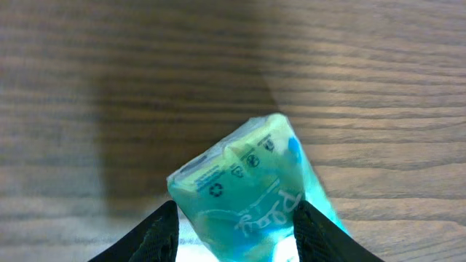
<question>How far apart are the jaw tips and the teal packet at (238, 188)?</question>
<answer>1.7 centimeters</answer>
